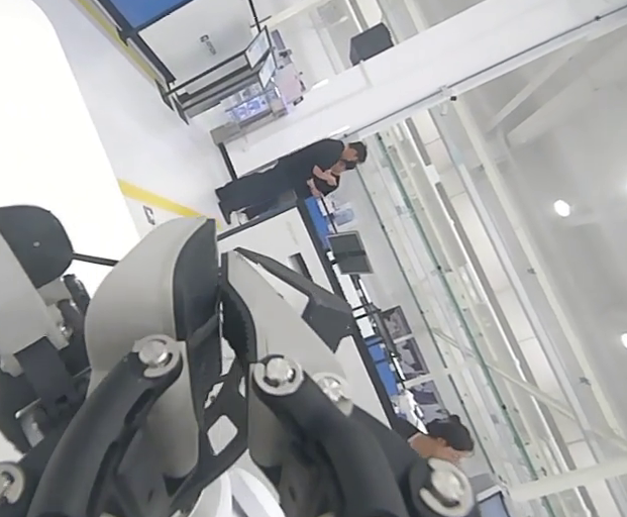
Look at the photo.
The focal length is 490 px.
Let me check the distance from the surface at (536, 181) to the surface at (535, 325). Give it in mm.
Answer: 1356
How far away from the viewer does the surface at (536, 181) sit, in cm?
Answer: 448.5
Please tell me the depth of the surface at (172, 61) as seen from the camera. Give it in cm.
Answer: 347.3
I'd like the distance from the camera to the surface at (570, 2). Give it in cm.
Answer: 300.0
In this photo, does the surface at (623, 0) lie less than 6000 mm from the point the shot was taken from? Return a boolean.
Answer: True
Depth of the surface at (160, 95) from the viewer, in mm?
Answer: 3408
